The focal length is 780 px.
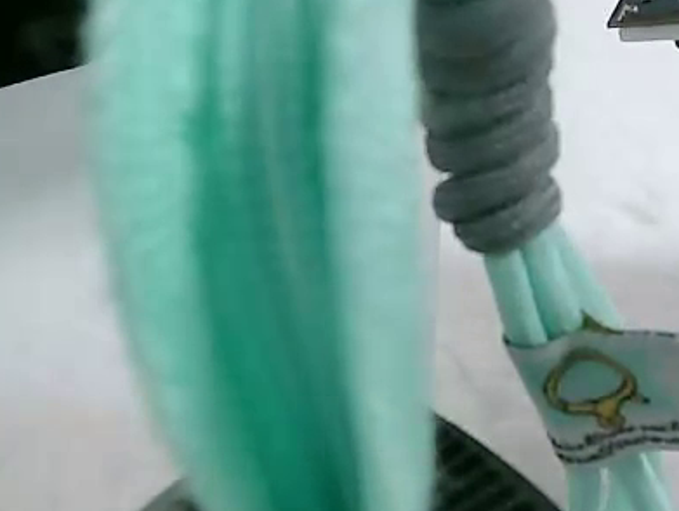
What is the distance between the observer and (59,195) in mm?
392

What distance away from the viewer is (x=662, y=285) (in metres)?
0.303

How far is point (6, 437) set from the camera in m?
0.294

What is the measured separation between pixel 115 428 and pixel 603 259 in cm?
20.0

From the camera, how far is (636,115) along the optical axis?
14.94 inches

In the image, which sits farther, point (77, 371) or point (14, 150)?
point (14, 150)

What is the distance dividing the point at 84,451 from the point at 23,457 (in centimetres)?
2.2

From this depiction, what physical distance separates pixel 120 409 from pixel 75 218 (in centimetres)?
12.0

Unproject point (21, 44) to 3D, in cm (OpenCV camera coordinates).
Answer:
(-21.0, -14.0, 53.5)

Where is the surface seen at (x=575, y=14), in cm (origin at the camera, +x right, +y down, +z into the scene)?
(13.8, -14.0, 45.3)

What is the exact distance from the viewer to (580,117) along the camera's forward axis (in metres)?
0.385

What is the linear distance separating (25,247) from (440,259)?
7.48 inches

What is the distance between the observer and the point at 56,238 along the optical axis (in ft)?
1.211

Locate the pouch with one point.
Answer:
(261,225)

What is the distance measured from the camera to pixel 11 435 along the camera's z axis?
0.294 m

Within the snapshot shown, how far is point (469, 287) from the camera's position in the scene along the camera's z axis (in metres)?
0.315
